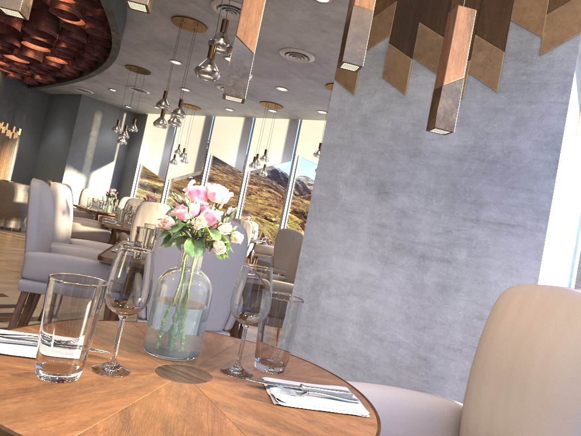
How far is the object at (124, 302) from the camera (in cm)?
99.7
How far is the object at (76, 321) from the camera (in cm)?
91.0
